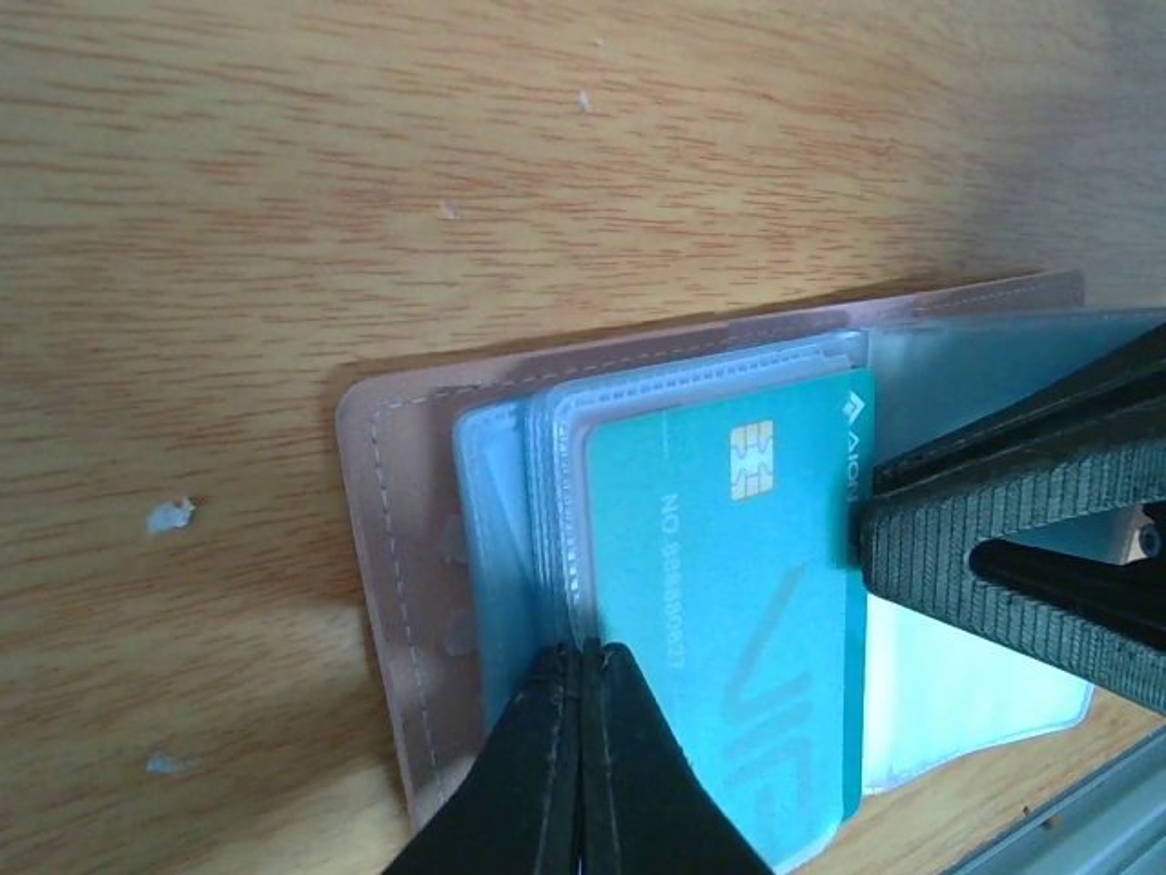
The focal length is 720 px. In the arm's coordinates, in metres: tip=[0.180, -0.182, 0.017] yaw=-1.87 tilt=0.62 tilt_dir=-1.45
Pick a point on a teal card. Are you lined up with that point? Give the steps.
Teal card: pixel (726, 575)
Spot straight below the gripper: (539, 647)
Gap right in the image ≈ 0.024 m
Gap up in the image ≈ 0.011 m
Image right, in the arm's axes = (cos(yaw), sin(yaw)) = (cos(-1.87), sin(-1.87)) = (-0.295, -0.956)
Image up, in the arm's axes = (-sin(yaw), cos(yaw)) = (0.956, -0.295)
Move = gap right × image right + gap up × image up = 0.024 × (-0.295, -0.956) + 0.011 × (0.956, -0.295) = (0.003, -0.026) m
New position = tip + move = (0.180, -0.182) + (0.003, -0.026) = (0.183, -0.208) m
Length of the move = √(0.003² + (-0.026)²) = 0.026 m
Lined up (within 0.02 m)? 0.026 ≥ 0.02, so no
